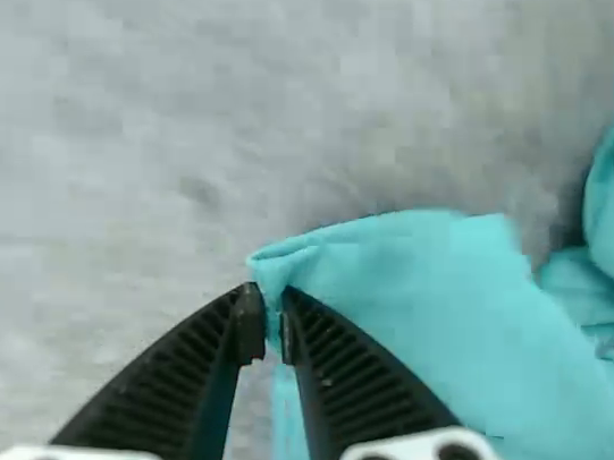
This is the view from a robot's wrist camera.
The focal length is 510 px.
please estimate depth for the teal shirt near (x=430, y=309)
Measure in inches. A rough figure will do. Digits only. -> 6
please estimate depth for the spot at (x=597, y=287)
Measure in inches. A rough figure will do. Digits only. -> 6
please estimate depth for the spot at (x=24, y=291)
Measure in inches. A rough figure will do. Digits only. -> 6
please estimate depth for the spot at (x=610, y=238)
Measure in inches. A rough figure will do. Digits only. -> 6
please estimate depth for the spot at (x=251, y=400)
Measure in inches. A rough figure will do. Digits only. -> 7
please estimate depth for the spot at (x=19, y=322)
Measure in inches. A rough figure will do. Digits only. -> 6
